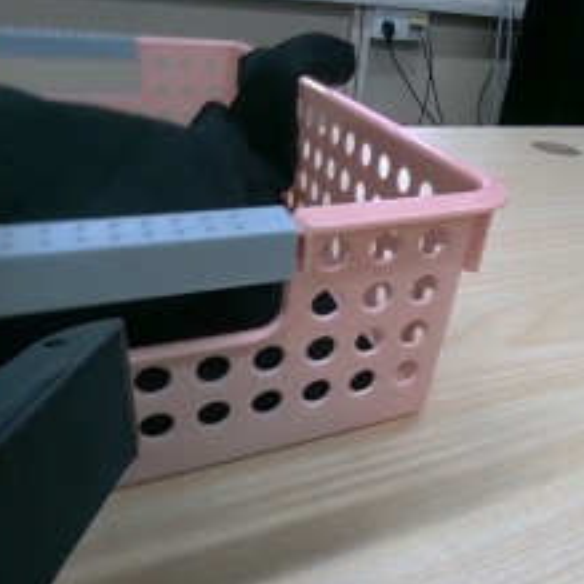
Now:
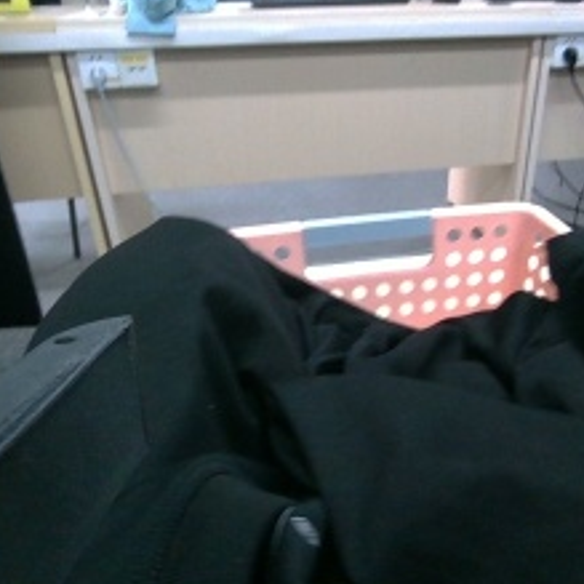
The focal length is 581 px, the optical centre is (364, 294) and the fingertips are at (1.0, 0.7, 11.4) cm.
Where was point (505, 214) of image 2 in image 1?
[214, 48]
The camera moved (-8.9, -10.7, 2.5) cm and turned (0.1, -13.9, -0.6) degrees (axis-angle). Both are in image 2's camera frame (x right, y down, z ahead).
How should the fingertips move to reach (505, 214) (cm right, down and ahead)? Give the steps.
In image 1: (214, 48)
Lens distortion: small
Corrected for the turn = (214, 48) rotated by (-0.1, 13.9, 0.6) degrees = (361, 56)
Shift in y = 56 - 214 = -158 px
Pixels from centre = 56 - 294 = -238 px
Depth = (focal length * move down - pixels from centre * move ahead) / shift = (581 * (-10.7) - (-238) * 2.5) / (-158) = (-6216.7 - (-595)) / (-158) = -5621.7 / (-158) = 35.6 cm
Right of the camera = (x - centre x) * depth / focal length = (505 - 364) * 35.6 / 581 = 8.6 cm
Down from the camera = (y - centre y) * depth / focal length = (214 - 294) * 35.6 / 581 = -4.9 cm
From the fingertips = (right, down, depth) - fingertips = (8.6, -4.9, 35.6) - (1.0, 0.7, 11.4) = (7.6, -5.6, 24.2) cm
If I closed now, would that point be between the fingertips? no
